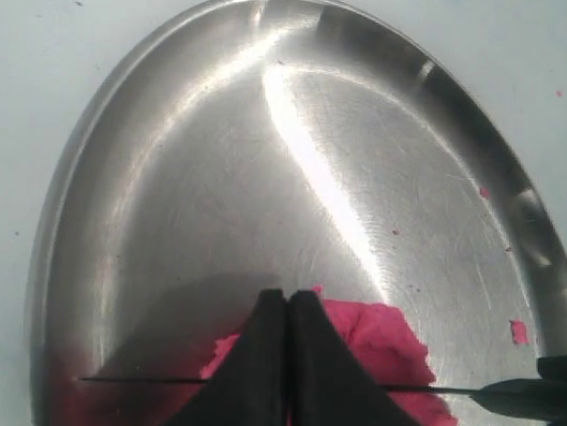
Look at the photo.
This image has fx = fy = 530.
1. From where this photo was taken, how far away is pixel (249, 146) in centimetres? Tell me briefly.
18.5 cm.
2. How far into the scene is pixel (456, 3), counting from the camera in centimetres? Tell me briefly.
It's about 33.6 cm away.
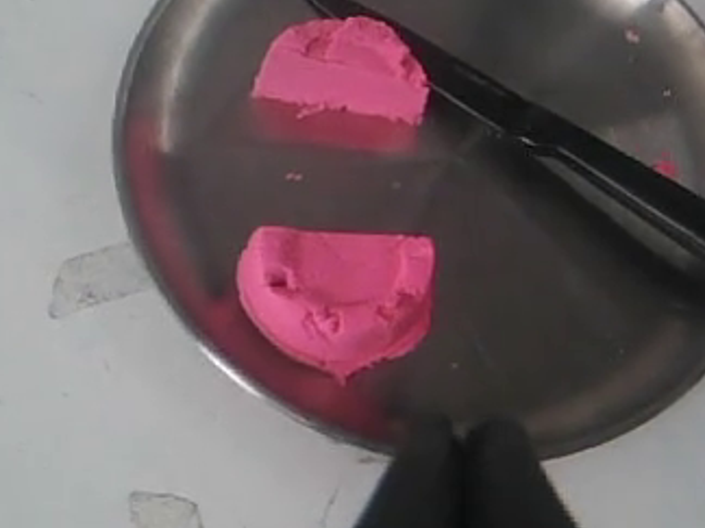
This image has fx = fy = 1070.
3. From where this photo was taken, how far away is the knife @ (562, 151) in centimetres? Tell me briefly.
42.2 cm.
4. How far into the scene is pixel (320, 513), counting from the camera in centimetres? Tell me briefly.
It's about 36.9 cm away.
